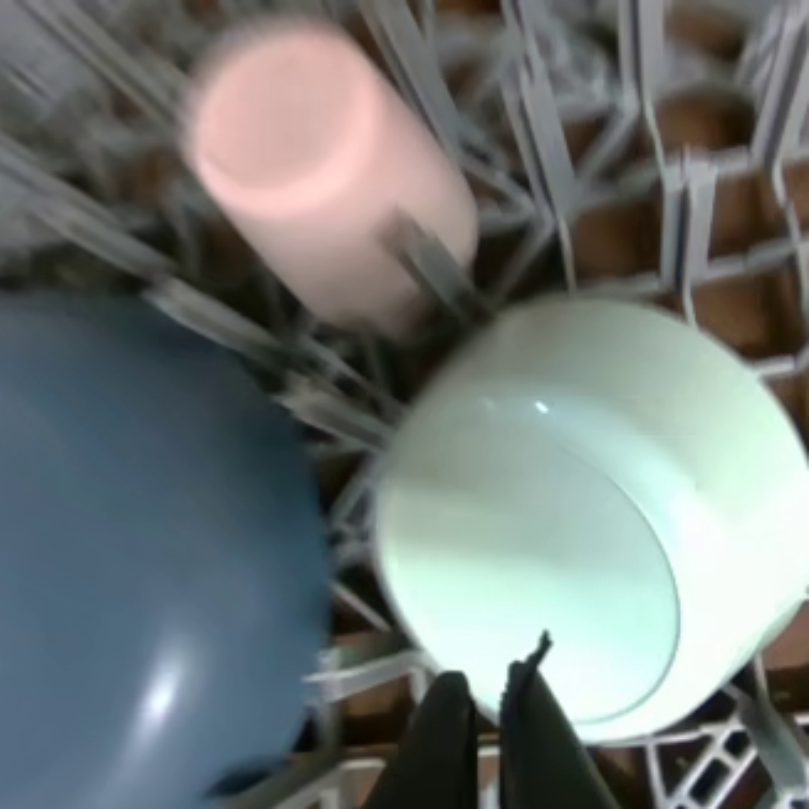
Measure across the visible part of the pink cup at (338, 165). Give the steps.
Actual size ≈ 5.9 cm
Edges: (248, 241), (407, 108)
Size in the image = √((407 − 248)² + (241 − 108)²) = 207 px
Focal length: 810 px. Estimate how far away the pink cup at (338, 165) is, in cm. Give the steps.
Distance from the camera = focal length × actual size ÷ size in the image = 810 × 5.9 ÷ 207 = 23.1 cm
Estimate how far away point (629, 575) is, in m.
0.168
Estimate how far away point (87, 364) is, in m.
0.230
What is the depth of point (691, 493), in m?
0.167
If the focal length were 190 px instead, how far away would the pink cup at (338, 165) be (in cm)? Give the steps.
Distance from the camera = focal length × actual size ÷ size in the image = 190 × 5.9 ÷ 207 = 5.4 cm
